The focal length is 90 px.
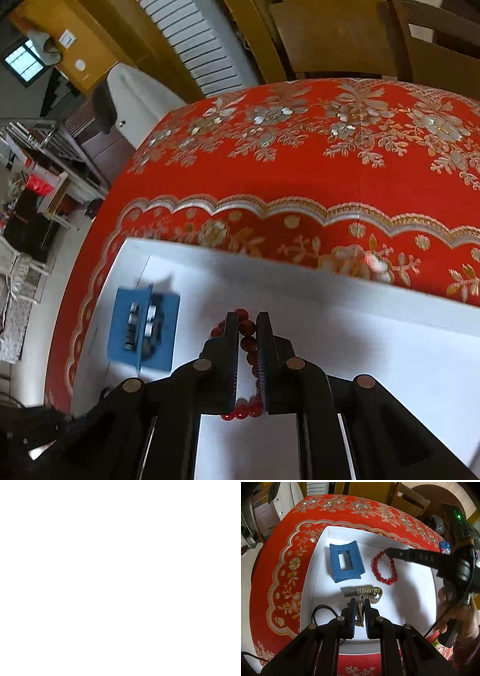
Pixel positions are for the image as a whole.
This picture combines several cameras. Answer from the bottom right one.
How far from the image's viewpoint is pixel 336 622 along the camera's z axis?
0.072 m

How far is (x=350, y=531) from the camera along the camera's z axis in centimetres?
16.3

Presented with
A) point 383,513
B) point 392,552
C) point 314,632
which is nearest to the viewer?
point 314,632

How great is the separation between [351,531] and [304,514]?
0.188m

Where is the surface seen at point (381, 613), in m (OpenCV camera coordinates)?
(0.039, 0.062, 0.154)

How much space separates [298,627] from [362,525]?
0.274m

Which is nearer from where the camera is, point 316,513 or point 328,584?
point 328,584

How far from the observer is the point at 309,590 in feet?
0.402

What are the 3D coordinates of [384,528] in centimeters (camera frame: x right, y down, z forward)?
(7.8, -15.7, 24.2)

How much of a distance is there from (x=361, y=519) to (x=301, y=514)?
0.193m

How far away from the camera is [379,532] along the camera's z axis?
0.228 meters

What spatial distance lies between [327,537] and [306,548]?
1.93 inches

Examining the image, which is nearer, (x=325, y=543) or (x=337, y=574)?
(x=337, y=574)

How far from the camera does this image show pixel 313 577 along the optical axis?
134mm

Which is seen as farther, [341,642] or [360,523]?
[360,523]

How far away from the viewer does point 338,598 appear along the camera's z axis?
14.5cm

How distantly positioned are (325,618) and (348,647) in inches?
2.31

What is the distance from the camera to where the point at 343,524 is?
0.678ft

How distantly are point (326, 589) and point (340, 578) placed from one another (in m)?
0.035

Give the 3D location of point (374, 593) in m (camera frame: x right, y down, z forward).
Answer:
(0.024, 0.023, 0.148)

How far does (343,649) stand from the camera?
10.3 cm

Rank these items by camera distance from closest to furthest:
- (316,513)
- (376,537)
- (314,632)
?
(314,632) → (376,537) → (316,513)

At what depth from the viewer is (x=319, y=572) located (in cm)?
15.1
